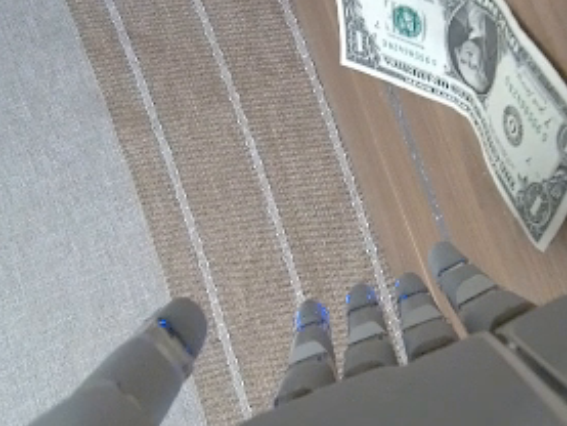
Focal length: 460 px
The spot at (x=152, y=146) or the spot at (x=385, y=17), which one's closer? The spot at (x=385, y=17)
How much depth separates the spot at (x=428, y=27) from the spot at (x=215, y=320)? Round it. 15 inches
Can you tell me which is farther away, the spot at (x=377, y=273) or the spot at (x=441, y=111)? The spot at (x=377, y=273)
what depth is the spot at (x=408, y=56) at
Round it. 9 inches
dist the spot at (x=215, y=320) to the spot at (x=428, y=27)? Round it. 18 inches
